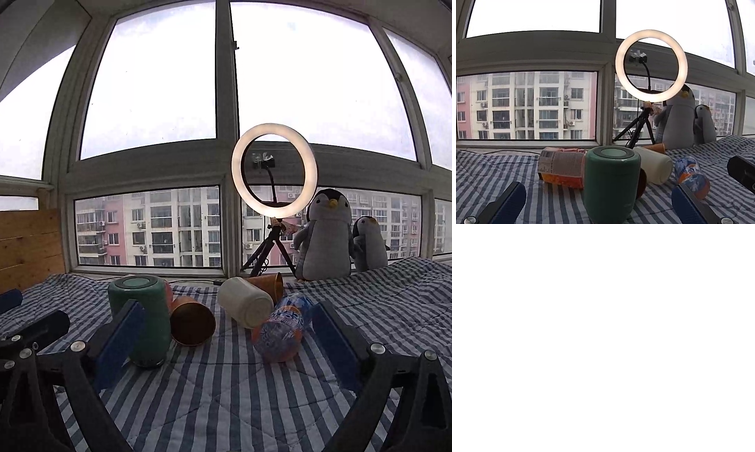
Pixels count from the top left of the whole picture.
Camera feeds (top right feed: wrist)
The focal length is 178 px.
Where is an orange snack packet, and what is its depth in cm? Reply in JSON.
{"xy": [562, 169], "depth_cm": 33.7}
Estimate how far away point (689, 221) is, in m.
0.080
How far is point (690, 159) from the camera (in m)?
0.372
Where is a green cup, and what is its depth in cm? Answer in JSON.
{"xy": [612, 188], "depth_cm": 21.2}
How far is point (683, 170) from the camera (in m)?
0.337
